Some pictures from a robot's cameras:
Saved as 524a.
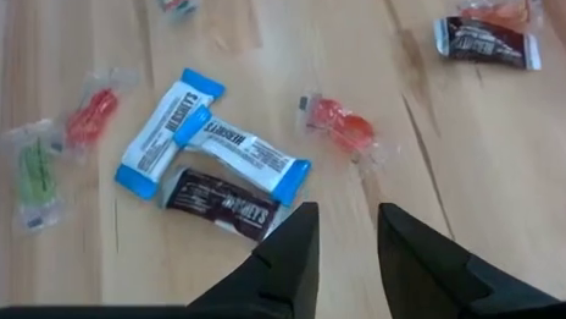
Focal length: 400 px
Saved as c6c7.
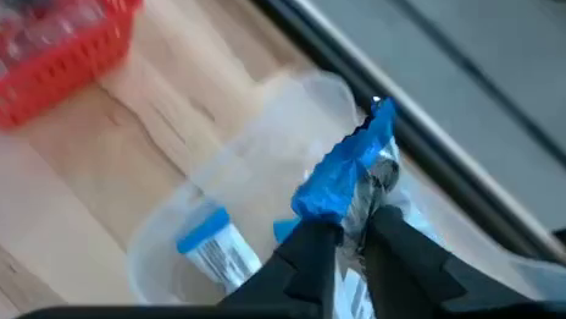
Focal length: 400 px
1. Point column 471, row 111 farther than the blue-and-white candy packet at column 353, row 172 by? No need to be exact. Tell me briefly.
About 134 centimetres further away.
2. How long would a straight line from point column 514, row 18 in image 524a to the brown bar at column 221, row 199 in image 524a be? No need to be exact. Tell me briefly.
~23 centimetres
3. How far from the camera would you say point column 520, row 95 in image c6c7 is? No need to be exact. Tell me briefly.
151 centimetres or so.
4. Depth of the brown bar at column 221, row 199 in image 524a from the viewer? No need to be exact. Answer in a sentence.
It's about 26 centimetres away.
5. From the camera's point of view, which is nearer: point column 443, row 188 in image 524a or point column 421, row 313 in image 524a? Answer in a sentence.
Point column 421, row 313 in image 524a is closer.
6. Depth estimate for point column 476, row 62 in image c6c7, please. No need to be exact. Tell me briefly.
153 centimetres or so.
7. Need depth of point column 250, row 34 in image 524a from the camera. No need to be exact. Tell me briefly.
Approximately 31 centimetres.
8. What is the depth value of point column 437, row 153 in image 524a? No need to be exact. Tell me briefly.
Roughly 25 centimetres from the viewpoint.
